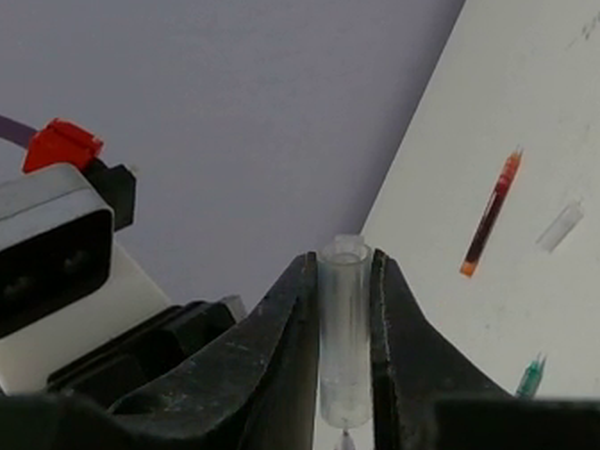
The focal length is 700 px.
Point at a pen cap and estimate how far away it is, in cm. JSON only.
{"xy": [347, 259], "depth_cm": 14.1}
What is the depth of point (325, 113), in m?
0.801
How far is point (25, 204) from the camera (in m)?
0.197
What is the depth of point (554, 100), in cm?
60.6
